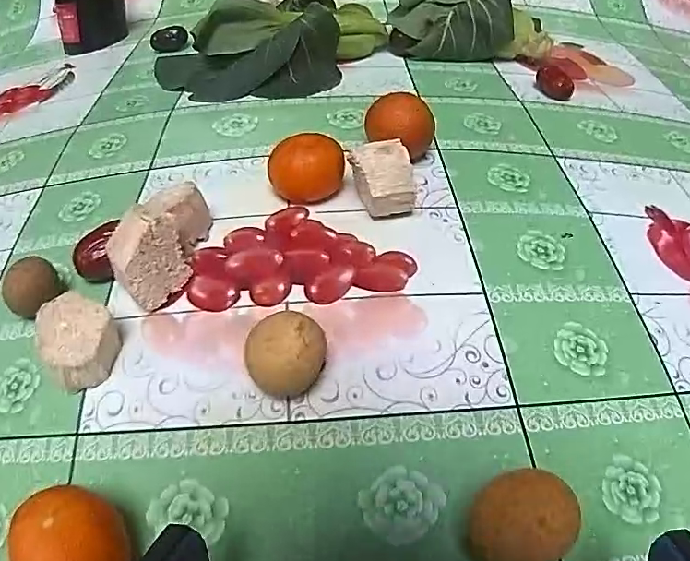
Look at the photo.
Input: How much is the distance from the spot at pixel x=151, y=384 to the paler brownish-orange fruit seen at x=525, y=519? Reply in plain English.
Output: Roughly 0.119 meters in a straight line.
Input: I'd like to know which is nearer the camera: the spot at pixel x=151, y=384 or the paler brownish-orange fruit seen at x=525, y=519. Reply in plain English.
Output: The paler brownish-orange fruit seen at x=525, y=519, I think.
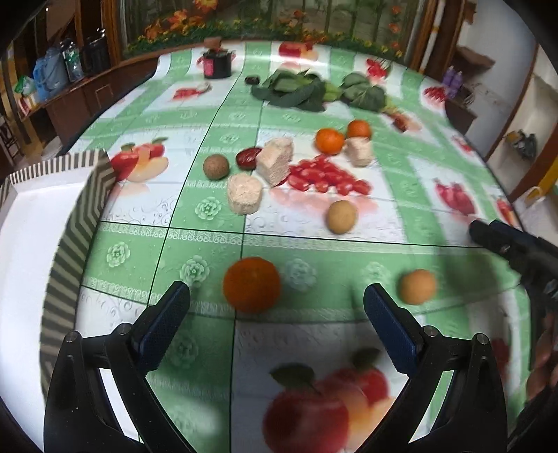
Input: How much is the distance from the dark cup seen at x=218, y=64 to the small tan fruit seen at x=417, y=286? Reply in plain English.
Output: Roughly 0.451 meters in a straight line.
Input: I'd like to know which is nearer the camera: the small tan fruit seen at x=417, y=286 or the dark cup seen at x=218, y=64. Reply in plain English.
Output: The small tan fruit, I think.
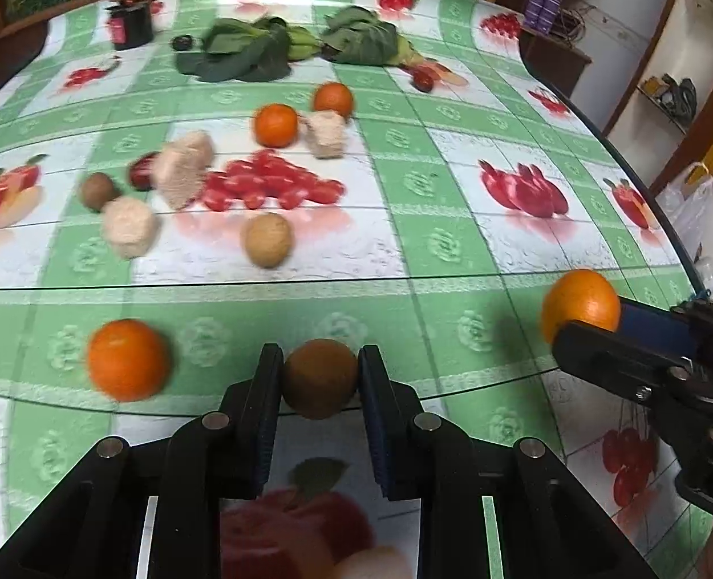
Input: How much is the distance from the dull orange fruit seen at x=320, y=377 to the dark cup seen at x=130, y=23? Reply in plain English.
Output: Roughly 0.443 meters in a straight line.
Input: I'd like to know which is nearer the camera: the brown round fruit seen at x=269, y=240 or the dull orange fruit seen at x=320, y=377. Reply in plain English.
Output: The dull orange fruit, I think.
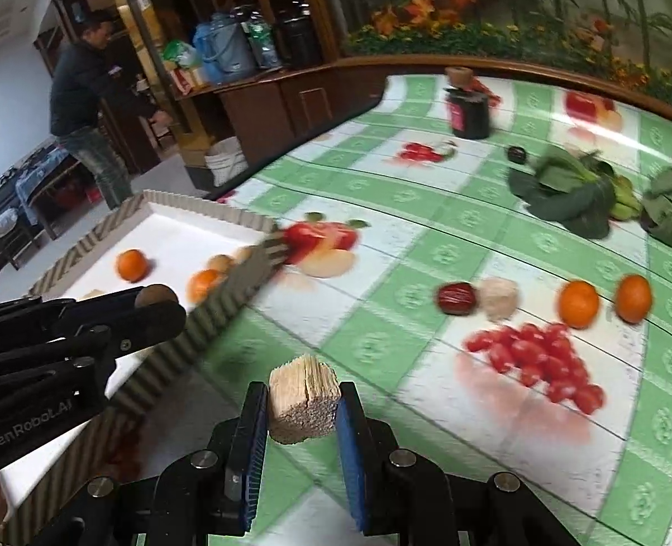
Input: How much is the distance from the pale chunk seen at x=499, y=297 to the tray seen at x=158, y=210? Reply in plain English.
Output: Roughly 0.365 meters in a straight line.
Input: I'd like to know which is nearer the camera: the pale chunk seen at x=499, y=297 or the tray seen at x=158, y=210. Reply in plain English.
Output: The pale chunk, I think.
